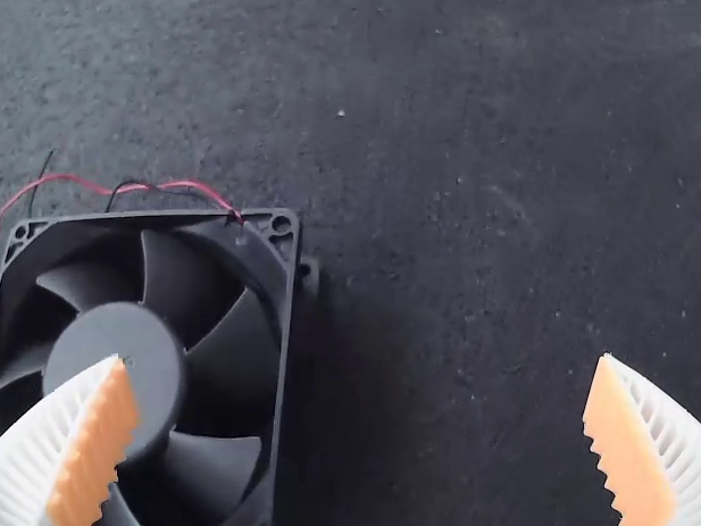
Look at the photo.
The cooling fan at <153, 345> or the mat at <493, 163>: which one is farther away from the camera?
mat

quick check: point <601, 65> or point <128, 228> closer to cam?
point <128, 228>

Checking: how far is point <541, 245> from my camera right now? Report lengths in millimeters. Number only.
181

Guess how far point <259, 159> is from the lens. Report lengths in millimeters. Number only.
208

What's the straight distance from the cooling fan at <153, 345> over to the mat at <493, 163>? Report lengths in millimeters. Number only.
119

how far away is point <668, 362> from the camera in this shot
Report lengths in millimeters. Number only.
160

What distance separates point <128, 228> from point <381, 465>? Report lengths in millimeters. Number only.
94

